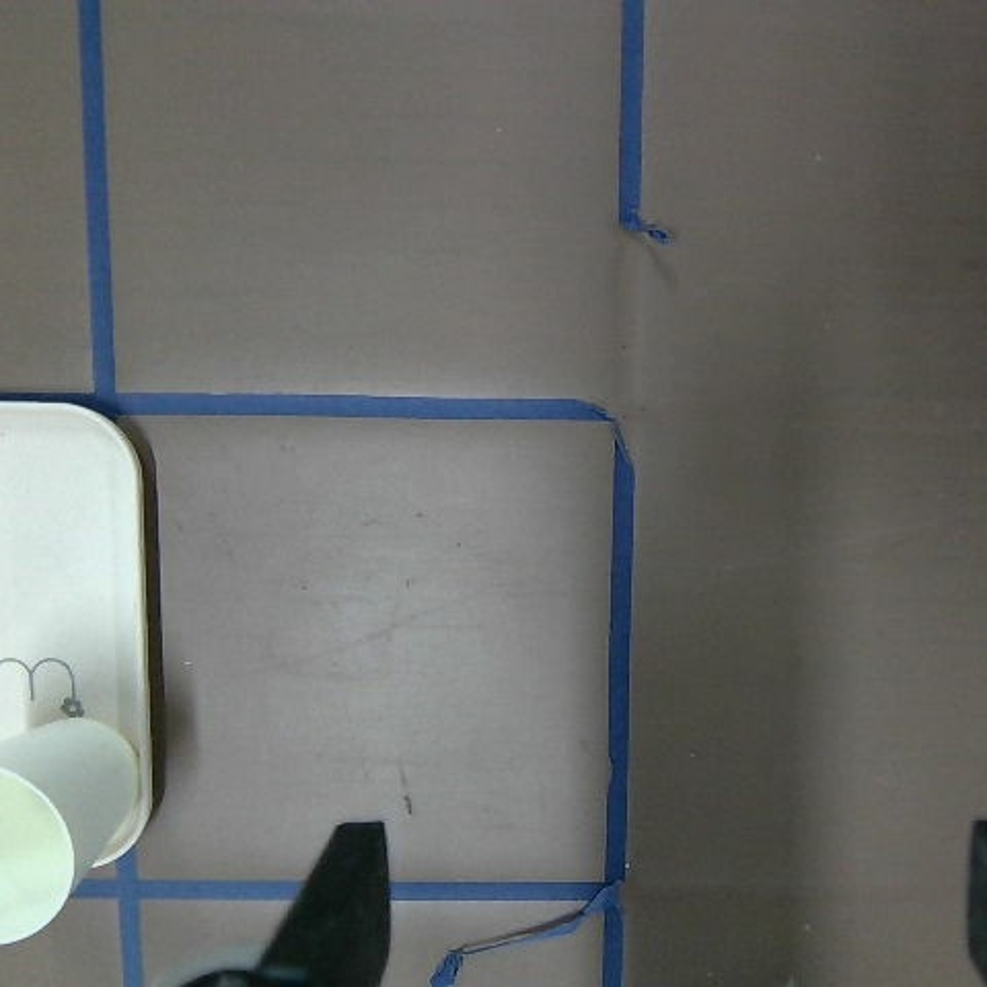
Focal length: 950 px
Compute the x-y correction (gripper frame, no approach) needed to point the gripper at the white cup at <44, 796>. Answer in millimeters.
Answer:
Left 242mm, then down 87mm.
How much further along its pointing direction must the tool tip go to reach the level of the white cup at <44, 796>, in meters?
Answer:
0.209m.
